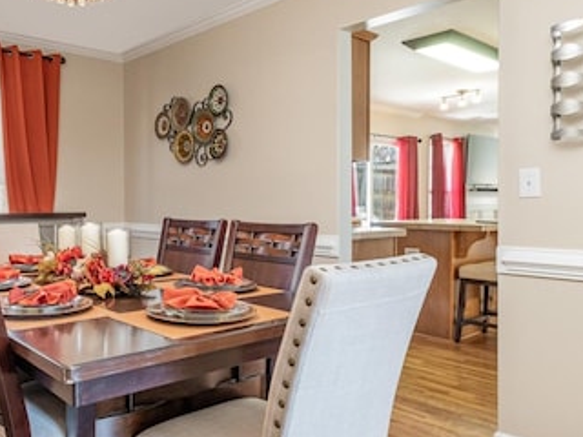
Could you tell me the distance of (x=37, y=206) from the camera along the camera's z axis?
393cm

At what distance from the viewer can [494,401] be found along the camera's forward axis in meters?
3.09

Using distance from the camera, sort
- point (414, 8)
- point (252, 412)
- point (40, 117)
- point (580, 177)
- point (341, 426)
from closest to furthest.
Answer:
1. point (341, 426)
2. point (252, 412)
3. point (580, 177)
4. point (414, 8)
5. point (40, 117)

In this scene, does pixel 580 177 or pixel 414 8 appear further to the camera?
pixel 414 8

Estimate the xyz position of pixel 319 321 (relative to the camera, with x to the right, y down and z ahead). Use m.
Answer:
(0.04, 0.19, 1.01)

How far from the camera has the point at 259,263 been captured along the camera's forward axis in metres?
2.28

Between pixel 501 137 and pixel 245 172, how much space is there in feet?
5.26

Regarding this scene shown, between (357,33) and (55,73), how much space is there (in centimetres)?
239

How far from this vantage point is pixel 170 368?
1217mm

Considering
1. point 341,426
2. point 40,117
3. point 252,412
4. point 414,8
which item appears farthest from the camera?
point 40,117

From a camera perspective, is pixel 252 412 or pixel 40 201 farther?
pixel 40 201

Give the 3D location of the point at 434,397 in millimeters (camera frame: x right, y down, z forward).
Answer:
(735, 967, 3123)

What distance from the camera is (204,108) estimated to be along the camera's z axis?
3858mm

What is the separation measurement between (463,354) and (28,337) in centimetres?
342

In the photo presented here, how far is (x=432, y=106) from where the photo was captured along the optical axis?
302 inches

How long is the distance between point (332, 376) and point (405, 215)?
7024mm

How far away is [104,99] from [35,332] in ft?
12.0

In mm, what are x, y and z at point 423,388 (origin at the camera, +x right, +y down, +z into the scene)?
(712, 965, 3272)

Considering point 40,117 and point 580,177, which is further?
point 40,117

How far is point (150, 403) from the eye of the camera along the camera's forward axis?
4.70ft

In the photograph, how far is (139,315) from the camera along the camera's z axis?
148 cm

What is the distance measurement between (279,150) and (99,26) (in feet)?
5.59

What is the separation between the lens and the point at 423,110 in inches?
312
